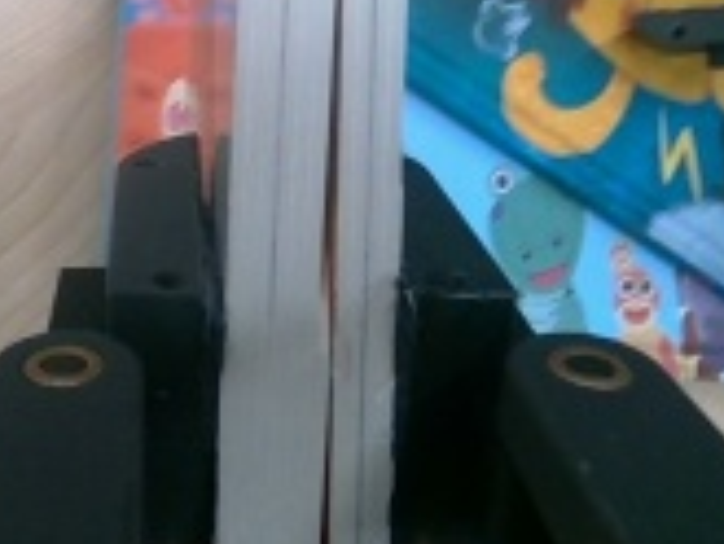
<question>Quick check: how far is pixel (366,190) from pixel (454,186)?
1) 5 inches 2) 3 inches 3) 7 inches</question>
<answer>3</answer>
<question>Need the farther of pixel (489,296) and pixel (713,37) from the camera.
1) pixel (713,37) 2) pixel (489,296)</question>
<answer>1</answer>
<question>How distant is pixel (713,37) from pixel (511,471)?
1) 8 inches 2) 13 inches 3) 5 inches</question>
<answer>1</answer>
<question>Quick one: depth of pixel (366,190)?
1) 6 inches 2) 3 inches</question>
<answer>2</answer>
<question>Of pixel (511,471) and pixel (454,186), which sits deeper in the scene?
1) pixel (454,186) 2) pixel (511,471)</question>
<answer>1</answer>
<question>If I'm looking through this camera, how far away is pixel (318,186)? Report lengths in inches.</question>
<answer>3 inches</answer>
